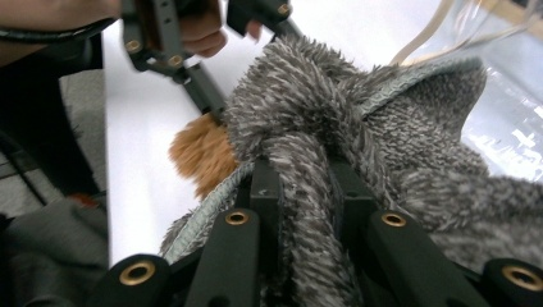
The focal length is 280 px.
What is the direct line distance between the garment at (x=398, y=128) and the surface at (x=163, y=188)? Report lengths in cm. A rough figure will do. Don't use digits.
nineteen centimetres

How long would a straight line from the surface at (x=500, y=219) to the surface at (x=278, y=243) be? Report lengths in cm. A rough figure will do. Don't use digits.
seven centimetres

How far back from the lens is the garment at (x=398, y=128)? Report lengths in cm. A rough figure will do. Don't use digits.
eleven centimetres

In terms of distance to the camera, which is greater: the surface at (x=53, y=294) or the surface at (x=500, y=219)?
the surface at (x=53, y=294)

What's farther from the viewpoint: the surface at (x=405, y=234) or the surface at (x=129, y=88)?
the surface at (x=129, y=88)

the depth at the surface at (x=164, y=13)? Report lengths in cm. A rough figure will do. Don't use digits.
fifteen centimetres

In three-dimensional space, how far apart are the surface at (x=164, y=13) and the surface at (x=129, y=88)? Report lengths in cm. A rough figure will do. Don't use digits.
twenty centimetres

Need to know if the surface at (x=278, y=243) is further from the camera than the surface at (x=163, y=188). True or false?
false

